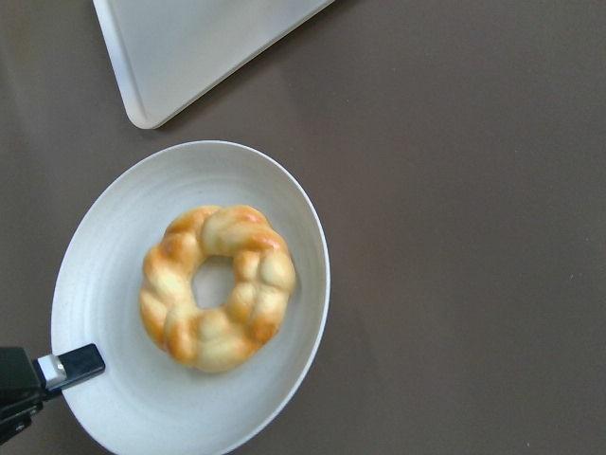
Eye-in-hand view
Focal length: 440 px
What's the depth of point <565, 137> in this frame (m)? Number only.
0.284

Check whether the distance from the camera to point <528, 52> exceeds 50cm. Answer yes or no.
no

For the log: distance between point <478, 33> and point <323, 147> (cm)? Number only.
14.0

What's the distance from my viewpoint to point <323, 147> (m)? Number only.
0.364

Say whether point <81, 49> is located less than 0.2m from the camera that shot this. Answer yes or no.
no

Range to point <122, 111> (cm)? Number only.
47.6

